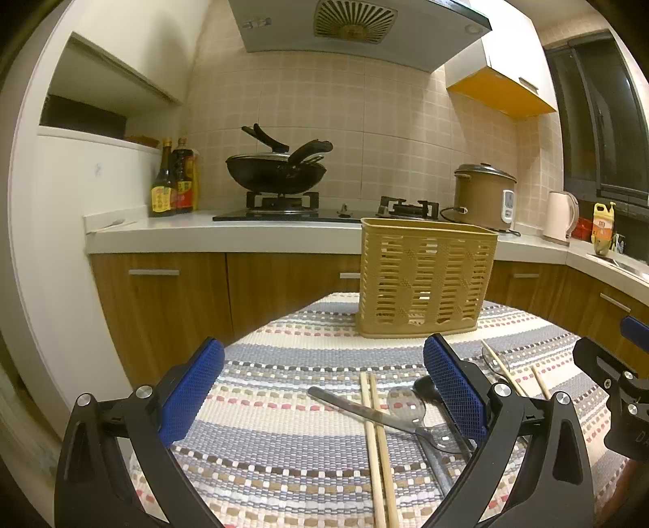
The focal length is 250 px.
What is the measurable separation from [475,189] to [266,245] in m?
0.782

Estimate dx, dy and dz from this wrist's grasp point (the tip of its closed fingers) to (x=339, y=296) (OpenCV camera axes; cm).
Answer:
(2.7, 1.3, 30.2)

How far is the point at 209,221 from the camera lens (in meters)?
0.538

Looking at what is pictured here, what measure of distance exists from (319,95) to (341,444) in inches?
45.16

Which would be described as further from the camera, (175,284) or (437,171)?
(437,171)

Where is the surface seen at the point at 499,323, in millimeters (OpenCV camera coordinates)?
(287, 89, 328)

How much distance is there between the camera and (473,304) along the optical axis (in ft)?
1.002

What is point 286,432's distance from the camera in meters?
0.175

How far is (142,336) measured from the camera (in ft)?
1.656

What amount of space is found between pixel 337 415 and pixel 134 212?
80.7 cm

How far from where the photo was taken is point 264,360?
0.878 ft

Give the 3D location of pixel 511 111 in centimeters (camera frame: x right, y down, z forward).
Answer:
(105.4, -88.3, 88.7)

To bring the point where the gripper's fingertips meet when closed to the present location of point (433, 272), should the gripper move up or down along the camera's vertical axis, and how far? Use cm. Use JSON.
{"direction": "up", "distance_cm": 3.1}

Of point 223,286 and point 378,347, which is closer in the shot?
point 378,347

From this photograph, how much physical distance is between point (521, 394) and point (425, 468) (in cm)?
14.5

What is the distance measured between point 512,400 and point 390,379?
0.199m

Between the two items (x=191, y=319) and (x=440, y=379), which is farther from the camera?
(x=191, y=319)

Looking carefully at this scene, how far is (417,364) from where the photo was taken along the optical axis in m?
0.259

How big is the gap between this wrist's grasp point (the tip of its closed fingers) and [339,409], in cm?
11.8

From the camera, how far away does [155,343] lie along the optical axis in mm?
515

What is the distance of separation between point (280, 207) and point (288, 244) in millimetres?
283

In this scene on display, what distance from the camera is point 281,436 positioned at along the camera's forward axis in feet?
0.560

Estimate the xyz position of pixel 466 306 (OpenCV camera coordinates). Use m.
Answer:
(0.198, 0.052, 0.305)

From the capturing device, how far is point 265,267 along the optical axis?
0.486 meters

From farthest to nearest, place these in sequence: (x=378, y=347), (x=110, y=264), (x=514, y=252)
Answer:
(x=514, y=252) > (x=110, y=264) > (x=378, y=347)

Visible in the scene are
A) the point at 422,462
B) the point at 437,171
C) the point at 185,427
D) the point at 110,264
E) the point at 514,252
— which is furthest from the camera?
the point at 437,171

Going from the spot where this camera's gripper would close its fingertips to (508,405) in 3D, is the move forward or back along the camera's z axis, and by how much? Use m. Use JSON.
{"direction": "back", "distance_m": 0.078}
